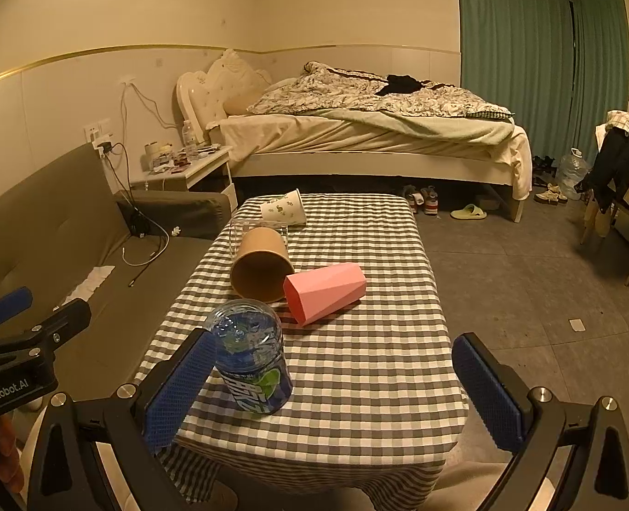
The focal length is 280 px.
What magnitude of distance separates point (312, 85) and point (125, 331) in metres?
1.697

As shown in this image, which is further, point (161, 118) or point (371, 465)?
point (161, 118)

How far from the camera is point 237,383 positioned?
0.738 feet

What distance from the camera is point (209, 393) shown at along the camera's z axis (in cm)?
28.2

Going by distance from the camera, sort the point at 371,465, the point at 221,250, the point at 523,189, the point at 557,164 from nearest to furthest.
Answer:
the point at 371,465
the point at 221,250
the point at 523,189
the point at 557,164

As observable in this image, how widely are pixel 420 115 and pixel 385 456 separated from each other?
1.537m

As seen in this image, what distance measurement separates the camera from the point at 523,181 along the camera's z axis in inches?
50.85

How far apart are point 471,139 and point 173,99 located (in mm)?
1750

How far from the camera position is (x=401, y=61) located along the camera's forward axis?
7.507ft

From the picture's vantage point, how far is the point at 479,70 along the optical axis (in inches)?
84.49

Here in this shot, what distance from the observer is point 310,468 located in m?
0.222

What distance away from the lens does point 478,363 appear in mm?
83

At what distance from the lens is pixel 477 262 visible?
1.219m

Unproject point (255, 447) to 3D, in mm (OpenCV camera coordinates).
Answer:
(-62, 189, 229)

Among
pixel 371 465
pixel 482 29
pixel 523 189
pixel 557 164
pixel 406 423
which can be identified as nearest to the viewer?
pixel 371 465

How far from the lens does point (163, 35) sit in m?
1.133

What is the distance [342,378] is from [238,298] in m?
0.202

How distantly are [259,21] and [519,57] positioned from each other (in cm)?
288.3

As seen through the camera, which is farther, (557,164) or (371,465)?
(557,164)

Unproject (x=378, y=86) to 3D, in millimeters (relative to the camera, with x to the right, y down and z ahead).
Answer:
(464, -1275, 1826)

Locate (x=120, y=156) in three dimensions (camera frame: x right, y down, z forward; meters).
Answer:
(-0.961, -0.472, 1.087)

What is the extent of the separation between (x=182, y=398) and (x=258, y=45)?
3.268m
